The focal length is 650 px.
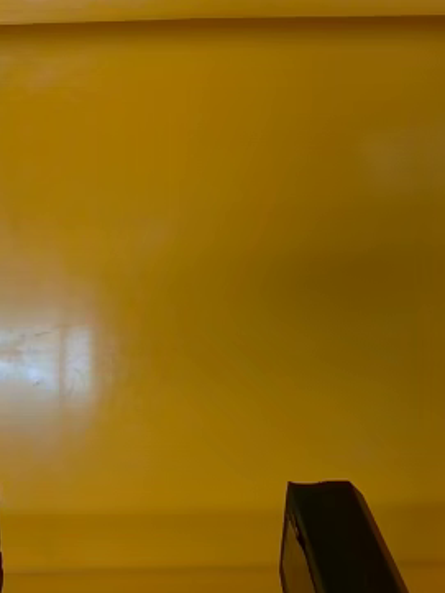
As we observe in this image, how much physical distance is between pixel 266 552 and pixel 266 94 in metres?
0.225

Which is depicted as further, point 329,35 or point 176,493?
point 176,493

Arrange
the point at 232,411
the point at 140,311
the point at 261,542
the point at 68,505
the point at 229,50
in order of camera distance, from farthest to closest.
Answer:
the point at 261,542
the point at 68,505
the point at 232,411
the point at 140,311
the point at 229,50

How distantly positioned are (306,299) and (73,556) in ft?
0.573

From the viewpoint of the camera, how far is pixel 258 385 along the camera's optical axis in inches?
11.00

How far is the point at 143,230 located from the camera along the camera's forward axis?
0.236m

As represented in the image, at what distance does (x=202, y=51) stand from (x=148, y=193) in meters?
0.053

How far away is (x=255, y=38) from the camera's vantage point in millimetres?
203

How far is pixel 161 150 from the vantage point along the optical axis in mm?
220

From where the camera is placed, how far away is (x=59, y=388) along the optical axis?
0.888 ft

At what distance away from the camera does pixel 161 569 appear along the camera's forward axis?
0.335 metres

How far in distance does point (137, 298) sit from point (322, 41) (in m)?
0.115

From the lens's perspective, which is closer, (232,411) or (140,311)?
(140,311)

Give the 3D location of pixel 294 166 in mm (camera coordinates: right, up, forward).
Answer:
(25, 46, 228)

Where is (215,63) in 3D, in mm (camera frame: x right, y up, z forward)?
(-2, 76, 205)

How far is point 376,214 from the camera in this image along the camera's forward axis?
0.242 m

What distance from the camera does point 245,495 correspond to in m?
0.313

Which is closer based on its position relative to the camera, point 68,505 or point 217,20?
point 217,20

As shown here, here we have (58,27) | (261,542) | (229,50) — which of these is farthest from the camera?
(261,542)

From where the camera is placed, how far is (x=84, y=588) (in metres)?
0.327

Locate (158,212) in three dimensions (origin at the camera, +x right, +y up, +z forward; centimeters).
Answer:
(-2.3, 3.0, 23.2)

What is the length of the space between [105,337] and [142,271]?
0.033 meters

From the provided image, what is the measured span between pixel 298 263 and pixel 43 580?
0.206m
